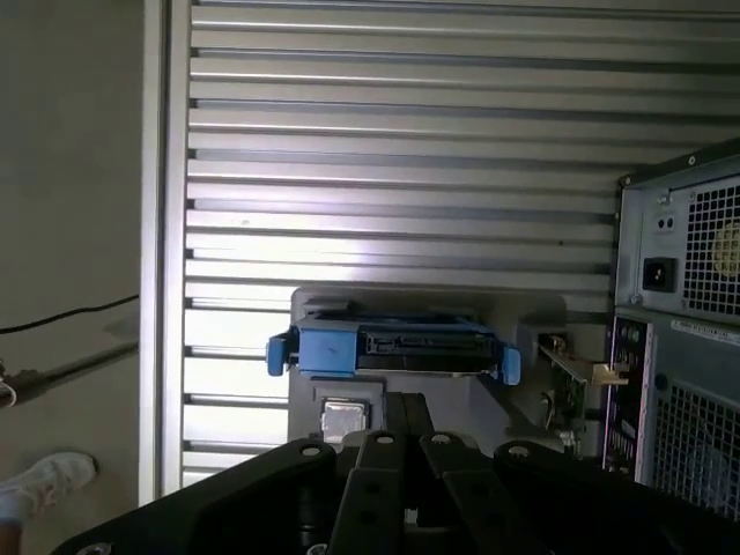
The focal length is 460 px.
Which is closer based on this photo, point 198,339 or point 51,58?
point 198,339

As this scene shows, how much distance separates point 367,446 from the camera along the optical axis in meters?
0.113

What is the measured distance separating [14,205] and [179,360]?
1.142 m

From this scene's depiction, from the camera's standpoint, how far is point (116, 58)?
1.155 m

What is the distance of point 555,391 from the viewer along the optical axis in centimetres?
32.2

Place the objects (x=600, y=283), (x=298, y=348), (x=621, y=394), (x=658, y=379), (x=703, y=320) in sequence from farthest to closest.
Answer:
(x=600, y=283) > (x=621, y=394) > (x=658, y=379) > (x=703, y=320) > (x=298, y=348)

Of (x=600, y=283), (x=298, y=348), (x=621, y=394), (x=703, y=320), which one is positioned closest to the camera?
(x=298, y=348)

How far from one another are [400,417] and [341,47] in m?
0.309

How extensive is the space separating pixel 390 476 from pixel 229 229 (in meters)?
0.304

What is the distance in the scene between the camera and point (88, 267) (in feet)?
3.855

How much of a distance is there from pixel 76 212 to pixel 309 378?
1.107 meters

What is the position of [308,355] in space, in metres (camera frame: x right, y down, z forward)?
(-0.028, 0.033, 0.207)

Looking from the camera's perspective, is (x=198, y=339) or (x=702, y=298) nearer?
(x=702, y=298)

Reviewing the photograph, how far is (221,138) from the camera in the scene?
14.07 inches

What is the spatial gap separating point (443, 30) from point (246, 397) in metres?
0.328

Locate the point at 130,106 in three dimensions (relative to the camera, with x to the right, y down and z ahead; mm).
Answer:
(-616, -451, 1158)

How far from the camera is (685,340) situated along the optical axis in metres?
0.272

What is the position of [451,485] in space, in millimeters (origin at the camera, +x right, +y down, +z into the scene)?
(16, 41, 92)

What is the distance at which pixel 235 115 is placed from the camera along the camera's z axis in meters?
0.356

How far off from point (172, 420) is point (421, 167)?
28.6 cm

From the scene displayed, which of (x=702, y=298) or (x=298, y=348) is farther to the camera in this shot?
(x=702, y=298)

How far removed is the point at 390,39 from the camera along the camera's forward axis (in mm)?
351

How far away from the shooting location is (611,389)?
35.1 cm
